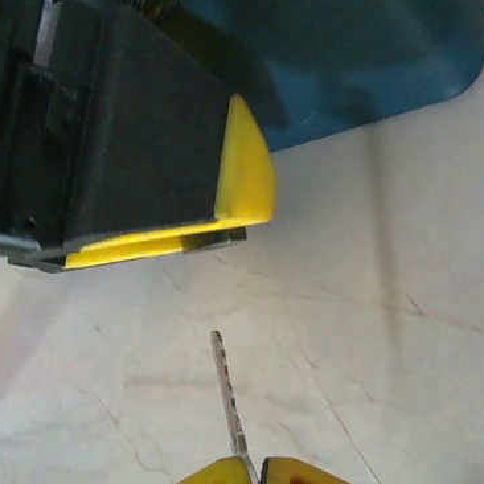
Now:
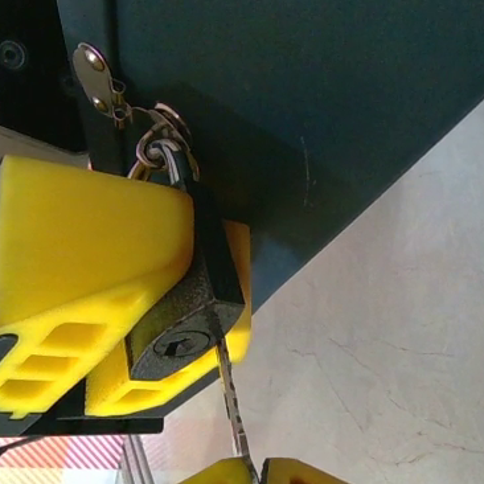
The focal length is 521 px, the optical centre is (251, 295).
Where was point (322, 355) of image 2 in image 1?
hidden
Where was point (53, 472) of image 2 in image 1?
out of view
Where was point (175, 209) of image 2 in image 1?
moved
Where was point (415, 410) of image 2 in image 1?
[239, 264]
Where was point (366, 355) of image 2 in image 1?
hidden
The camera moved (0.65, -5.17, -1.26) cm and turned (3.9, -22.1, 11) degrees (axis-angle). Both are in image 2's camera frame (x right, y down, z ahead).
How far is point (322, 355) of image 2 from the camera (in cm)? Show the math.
Same point in image 1: hidden, so can't triangulate
Depth by eye ≈ 28.1 cm
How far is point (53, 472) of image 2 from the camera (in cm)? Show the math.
Same point in image 1: out of view, so can't triangulate
Depth by eye ≈ 71.6 cm
